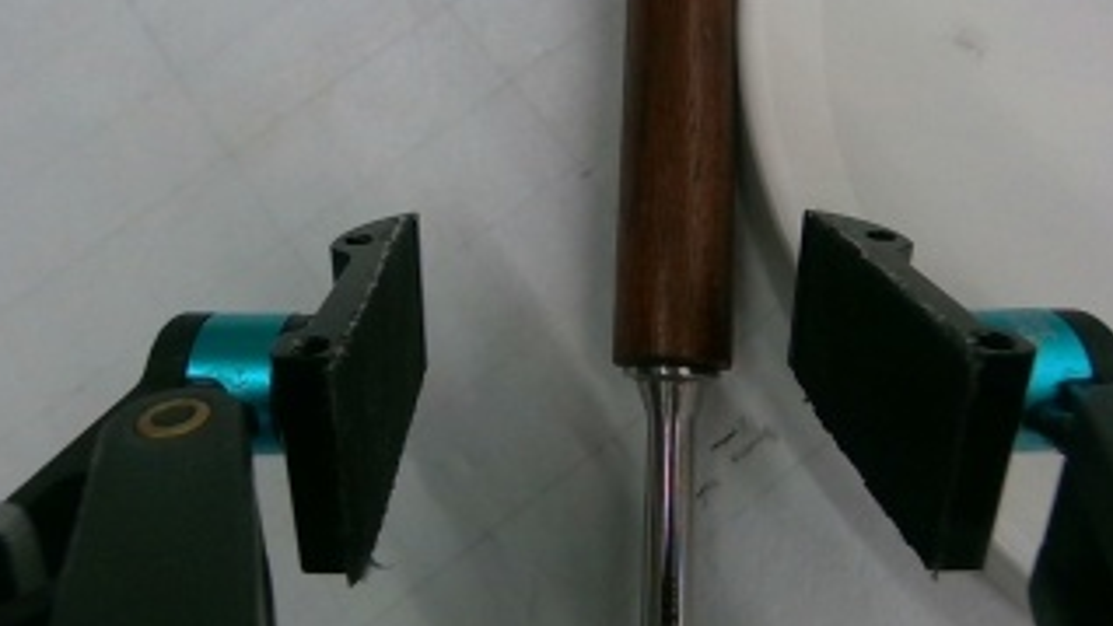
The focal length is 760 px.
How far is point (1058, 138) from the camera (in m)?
0.109
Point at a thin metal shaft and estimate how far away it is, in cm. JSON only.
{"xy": [670, 386], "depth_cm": 10.5}
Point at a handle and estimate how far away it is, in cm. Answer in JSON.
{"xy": [673, 267], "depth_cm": 10.6}
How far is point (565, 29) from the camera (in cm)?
13.5
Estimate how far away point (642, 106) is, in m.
0.115
